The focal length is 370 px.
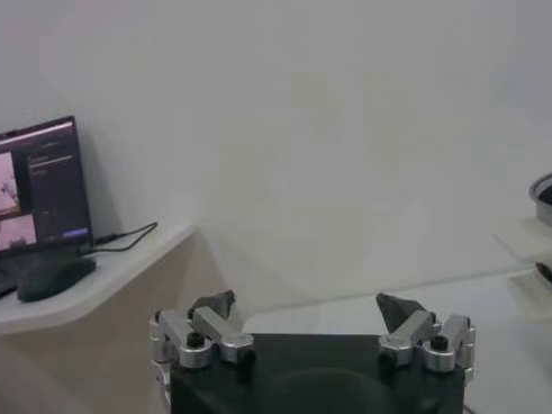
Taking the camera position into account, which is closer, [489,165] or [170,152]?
[489,165]

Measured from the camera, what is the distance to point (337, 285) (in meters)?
0.713

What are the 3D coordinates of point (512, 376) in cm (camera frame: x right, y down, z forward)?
(28.0, 20.0, 42.1)

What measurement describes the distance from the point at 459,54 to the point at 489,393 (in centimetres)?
50.8

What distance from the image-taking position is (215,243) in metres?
0.744

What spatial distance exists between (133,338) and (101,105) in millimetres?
494

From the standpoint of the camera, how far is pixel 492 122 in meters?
0.609

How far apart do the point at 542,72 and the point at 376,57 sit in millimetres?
271

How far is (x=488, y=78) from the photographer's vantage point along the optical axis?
1.962 ft

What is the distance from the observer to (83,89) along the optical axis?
73.3cm

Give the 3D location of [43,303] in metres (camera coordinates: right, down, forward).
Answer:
(-0.283, 0.117, 0.459)

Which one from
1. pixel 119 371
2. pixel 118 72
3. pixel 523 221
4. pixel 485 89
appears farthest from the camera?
pixel 119 371

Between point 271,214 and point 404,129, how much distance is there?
286 mm

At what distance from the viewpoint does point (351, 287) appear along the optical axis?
709 millimetres

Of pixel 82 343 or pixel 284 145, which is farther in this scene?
pixel 82 343

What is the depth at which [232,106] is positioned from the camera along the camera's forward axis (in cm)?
68.5

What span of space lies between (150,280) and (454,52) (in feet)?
2.366

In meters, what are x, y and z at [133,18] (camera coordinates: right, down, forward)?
(-0.261, -0.345, 0.687)

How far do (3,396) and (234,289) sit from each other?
66.9 centimetres

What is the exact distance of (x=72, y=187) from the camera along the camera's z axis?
0.728 m

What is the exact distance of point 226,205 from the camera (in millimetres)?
724

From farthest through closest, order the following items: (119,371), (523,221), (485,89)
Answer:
1. (119,371)
2. (485,89)
3. (523,221)

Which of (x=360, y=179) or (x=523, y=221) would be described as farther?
(x=360, y=179)
